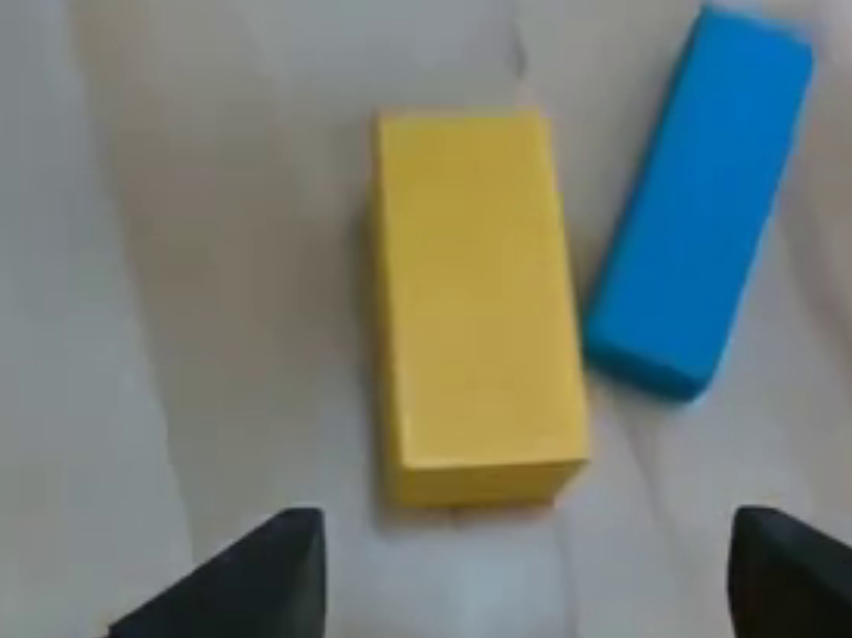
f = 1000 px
- Reading the picture as a north-up map, is the yellow block at (x=478, y=351) further south than the blue block at (x=701, y=199)?
A) no
B) yes
- B
- Using pixel coordinates with the origin at the top-left corner, does the blue block at (x=701, y=199) have a larger x value than the yellow block at (x=478, y=351)?
A) yes
B) no
- A
- When the blue block at (x=701, y=199) is pulled away from the yellow block at (x=478, y=351), which side of the blue block at (x=701, y=199) goes first, left or right?
A) right
B) left
- A
